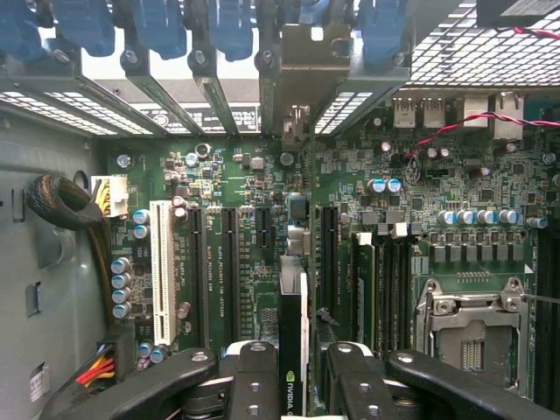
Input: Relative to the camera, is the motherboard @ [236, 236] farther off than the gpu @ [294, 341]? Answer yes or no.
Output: Yes.
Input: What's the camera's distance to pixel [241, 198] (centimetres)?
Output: I'd estimate 21.5 cm.
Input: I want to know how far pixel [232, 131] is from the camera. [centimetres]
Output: It's 20.0 cm away.
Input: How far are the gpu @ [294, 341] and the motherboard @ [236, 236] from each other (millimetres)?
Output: Roughly 101 mm in a straight line.
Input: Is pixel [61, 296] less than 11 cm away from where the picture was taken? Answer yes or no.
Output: No.
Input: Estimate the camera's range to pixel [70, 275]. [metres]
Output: Approximately 0.182 m.
